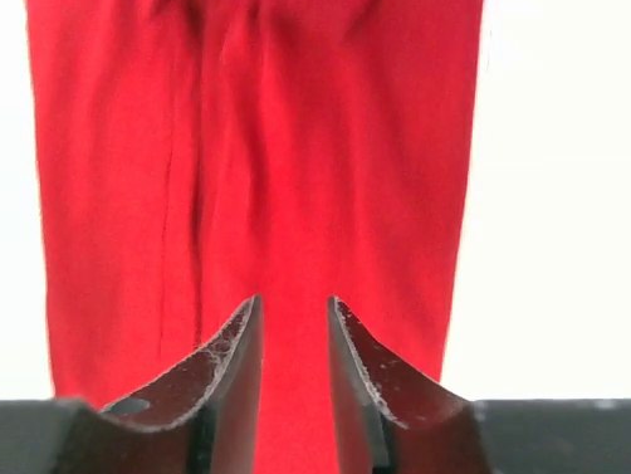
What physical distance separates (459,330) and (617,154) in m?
0.096

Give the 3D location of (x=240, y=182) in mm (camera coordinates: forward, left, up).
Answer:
(240, 37, 26)

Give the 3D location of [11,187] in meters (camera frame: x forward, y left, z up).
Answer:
(0.313, 0.199, 0.032)

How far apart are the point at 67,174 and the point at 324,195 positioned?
0.162m

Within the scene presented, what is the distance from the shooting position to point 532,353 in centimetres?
21.7

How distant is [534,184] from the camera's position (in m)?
0.203

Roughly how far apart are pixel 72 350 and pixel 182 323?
0.090 m

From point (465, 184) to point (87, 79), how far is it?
206 mm

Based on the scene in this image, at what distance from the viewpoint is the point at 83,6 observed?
255 mm

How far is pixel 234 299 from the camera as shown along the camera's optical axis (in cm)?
25.6

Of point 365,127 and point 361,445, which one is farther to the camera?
point 365,127

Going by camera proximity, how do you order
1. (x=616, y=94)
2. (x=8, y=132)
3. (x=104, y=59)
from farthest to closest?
(x=8, y=132) > (x=104, y=59) > (x=616, y=94)

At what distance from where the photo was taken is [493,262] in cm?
21.5

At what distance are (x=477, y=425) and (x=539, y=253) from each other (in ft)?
0.630

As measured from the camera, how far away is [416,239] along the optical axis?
8.71 inches

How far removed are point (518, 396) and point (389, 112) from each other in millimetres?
143

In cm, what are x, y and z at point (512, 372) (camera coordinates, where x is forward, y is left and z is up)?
(22.2, -8.8, -6.1)

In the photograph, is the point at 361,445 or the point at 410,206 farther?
the point at 410,206

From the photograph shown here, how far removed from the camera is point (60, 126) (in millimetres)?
282

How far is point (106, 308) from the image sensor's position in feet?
0.978

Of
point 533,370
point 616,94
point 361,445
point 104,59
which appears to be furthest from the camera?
point 104,59

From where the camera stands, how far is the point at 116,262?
0.288m

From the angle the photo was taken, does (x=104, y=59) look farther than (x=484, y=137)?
Yes
